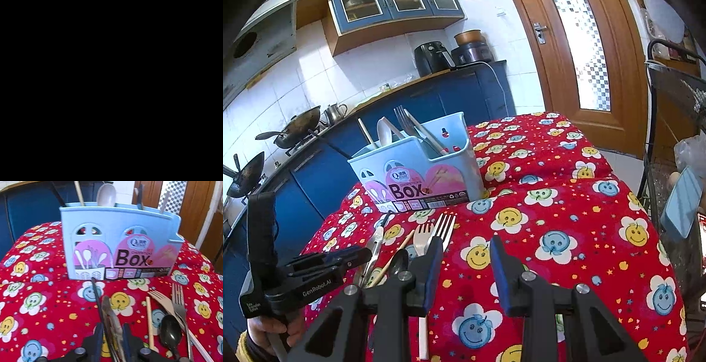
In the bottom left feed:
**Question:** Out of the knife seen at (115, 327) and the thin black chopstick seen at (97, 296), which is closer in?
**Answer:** The knife.

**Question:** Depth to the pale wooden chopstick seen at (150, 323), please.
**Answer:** 137mm.

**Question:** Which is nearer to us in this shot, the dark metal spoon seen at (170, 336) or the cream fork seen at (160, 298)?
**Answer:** The dark metal spoon.

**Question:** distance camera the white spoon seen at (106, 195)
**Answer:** 169mm.

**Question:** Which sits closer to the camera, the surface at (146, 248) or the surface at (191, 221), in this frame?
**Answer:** The surface at (146, 248).

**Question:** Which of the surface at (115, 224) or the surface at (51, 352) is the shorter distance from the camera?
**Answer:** The surface at (51, 352).

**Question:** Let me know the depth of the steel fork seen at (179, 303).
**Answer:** 158mm.

